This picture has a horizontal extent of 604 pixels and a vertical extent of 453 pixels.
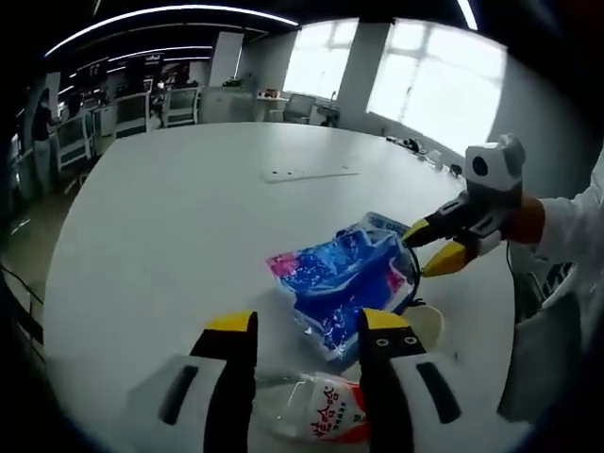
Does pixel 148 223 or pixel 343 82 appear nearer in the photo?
pixel 148 223

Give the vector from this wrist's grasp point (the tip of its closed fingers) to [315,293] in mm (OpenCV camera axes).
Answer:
(8, -1, 14)

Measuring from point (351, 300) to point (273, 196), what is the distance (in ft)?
0.78

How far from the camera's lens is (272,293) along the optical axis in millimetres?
197

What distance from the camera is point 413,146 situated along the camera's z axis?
1.56 metres

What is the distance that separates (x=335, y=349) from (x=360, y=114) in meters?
3.20

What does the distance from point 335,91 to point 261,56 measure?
123.93 inches

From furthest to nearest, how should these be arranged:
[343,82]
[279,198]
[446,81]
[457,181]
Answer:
[343,82] → [446,81] → [457,181] → [279,198]

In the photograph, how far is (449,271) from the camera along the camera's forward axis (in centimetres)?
14.3

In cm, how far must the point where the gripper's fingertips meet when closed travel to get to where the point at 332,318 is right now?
3.6

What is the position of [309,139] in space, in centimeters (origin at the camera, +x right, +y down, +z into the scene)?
(0.4, -34.3, 74.8)

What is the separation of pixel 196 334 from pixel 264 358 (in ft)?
0.21

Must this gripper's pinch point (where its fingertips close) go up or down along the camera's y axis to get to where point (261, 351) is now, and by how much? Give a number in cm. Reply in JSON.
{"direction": "down", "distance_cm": 5.9}

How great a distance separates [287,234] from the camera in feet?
0.90

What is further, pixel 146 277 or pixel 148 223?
pixel 148 223

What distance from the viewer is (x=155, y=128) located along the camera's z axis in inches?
64.93

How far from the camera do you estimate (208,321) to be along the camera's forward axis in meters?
0.15

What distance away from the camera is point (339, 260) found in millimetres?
193

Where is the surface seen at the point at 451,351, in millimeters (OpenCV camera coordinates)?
(181, 160, 163)

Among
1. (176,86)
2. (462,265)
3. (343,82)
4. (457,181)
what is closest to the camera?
(462,265)

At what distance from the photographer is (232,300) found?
17.8 centimetres

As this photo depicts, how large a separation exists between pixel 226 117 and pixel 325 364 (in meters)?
1.59

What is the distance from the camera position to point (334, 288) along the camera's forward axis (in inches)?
5.81

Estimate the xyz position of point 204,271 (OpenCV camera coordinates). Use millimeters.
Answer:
(-114, 51, 195)

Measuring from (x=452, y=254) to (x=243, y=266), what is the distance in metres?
0.22

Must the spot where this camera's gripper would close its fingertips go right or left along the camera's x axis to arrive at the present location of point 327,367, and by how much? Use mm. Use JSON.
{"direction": "right", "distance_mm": 19}

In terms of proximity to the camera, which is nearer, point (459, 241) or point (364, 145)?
point (459, 241)
